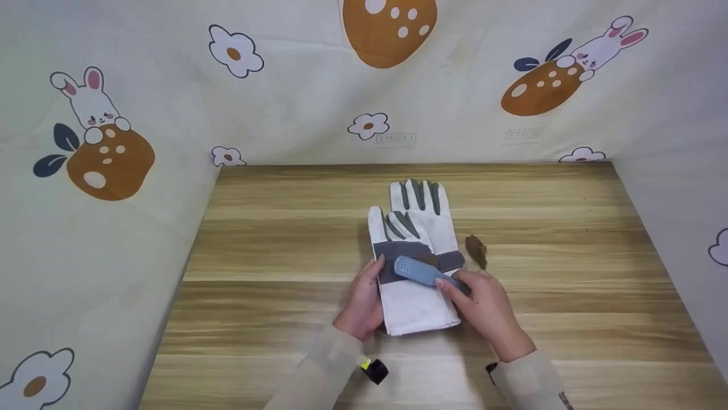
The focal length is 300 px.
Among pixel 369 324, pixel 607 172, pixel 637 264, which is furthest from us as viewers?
pixel 607 172

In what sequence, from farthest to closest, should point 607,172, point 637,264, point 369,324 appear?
point 607,172
point 637,264
point 369,324

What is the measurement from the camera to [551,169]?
0.734m

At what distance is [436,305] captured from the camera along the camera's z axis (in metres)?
0.501

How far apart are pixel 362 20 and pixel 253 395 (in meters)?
0.614

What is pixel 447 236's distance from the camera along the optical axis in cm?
64.7

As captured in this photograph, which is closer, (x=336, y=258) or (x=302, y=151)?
(x=336, y=258)

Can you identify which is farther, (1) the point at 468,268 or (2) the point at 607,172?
(2) the point at 607,172

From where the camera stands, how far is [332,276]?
0.627 meters

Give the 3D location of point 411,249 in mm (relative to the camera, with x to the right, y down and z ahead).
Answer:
(79, 86, 551)

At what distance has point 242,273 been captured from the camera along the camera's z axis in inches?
25.01

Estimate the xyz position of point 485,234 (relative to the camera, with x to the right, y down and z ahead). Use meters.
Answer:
(0.256, 0.070, 0.651)

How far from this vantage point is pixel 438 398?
1.647 ft

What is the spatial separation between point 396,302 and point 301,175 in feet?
1.367

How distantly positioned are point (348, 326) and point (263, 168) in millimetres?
493

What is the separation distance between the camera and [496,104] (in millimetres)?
569

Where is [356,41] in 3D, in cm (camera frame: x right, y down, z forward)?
(-1.8, -23.3, 43.1)

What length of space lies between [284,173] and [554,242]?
657 millimetres

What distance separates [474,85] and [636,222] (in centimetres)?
48.5

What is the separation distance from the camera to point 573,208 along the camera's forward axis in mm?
675

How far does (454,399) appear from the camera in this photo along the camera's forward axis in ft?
1.645

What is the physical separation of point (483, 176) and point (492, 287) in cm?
34.3

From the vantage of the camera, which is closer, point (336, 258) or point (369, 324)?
point (369, 324)
